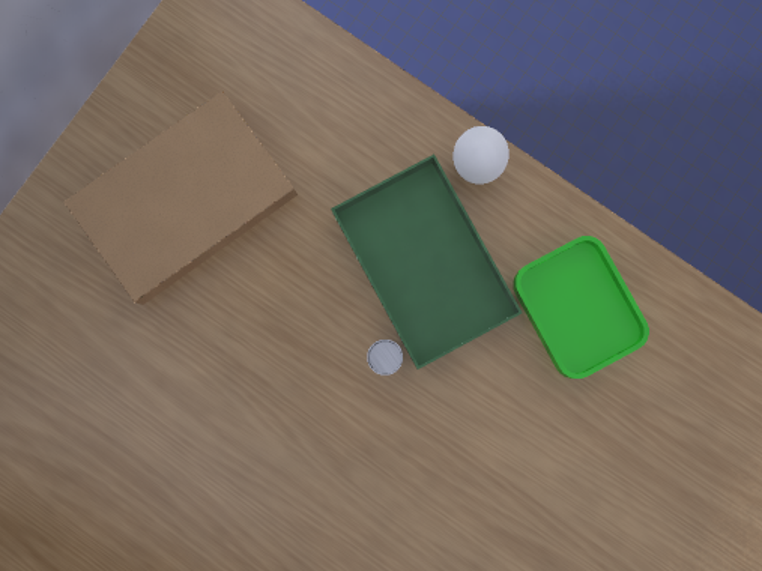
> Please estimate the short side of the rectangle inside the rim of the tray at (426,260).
12 cm
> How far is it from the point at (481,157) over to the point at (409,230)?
11 cm
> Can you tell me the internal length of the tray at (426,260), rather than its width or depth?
18 cm
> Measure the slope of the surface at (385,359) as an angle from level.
0°
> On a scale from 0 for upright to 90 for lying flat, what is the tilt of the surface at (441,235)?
90°
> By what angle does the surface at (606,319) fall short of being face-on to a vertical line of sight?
0°
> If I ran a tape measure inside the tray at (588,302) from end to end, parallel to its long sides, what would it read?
12 cm
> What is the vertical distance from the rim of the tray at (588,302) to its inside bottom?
1 cm
